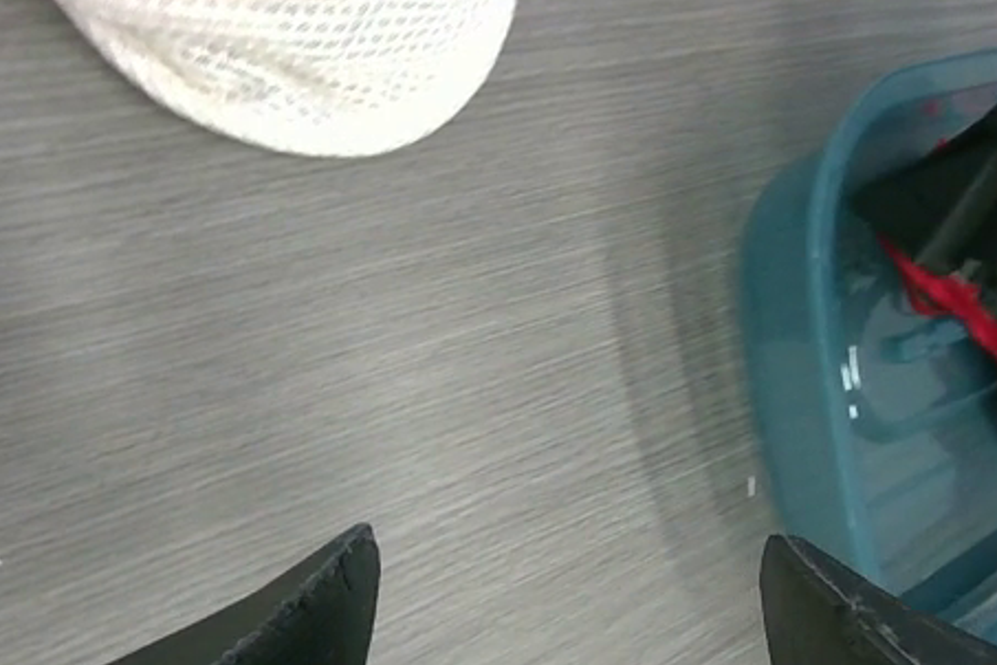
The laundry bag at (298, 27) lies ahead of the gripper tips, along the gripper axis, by 6 inches.
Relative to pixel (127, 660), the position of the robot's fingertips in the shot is higher.
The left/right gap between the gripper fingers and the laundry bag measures 3 inches to the left.
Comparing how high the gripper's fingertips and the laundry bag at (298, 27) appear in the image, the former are lower.
